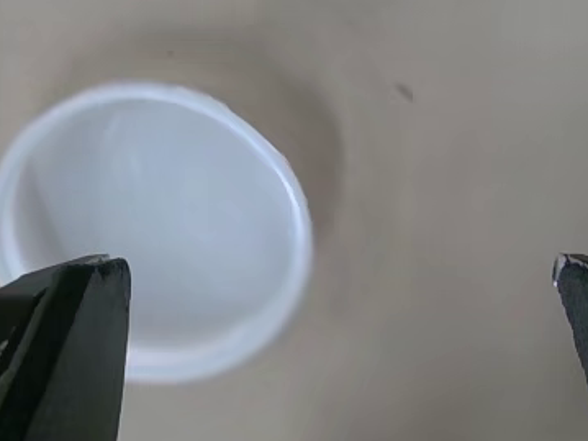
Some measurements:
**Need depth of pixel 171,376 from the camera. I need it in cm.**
14.3cm.

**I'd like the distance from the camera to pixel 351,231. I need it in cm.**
13.8cm.

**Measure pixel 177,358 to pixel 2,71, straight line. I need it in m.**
0.069m.

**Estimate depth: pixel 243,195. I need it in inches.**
5.3in.

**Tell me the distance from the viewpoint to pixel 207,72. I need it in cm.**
12.4cm.

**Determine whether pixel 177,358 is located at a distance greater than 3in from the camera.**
Yes.

